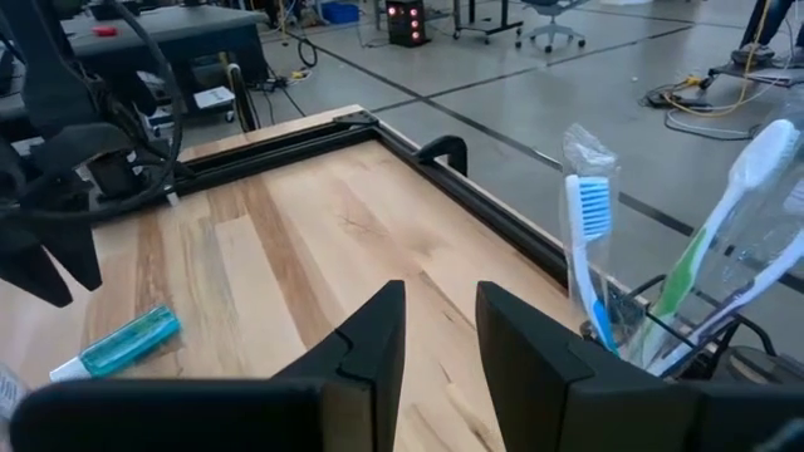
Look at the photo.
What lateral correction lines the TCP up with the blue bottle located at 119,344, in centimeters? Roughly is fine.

left by 25 centimeters

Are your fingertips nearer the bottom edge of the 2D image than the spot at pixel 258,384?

no

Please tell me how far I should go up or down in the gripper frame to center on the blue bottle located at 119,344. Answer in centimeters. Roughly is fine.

down by 15 centimeters

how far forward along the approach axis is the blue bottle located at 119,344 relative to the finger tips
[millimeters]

about 184 millimeters

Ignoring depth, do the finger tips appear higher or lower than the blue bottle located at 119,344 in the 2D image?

higher

